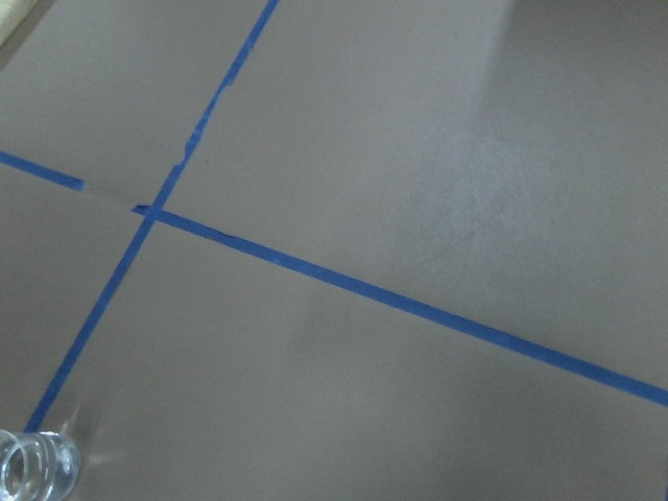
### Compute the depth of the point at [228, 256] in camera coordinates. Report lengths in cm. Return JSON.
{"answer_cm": 37.2}

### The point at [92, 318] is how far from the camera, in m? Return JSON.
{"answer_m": 0.364}

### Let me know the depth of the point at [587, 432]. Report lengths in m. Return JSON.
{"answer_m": 0.307}

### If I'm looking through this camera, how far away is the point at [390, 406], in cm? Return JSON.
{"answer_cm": 32.3}

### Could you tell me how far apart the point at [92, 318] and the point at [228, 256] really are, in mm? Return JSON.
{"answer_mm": 112}

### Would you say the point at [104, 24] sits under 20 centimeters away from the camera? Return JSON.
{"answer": false}

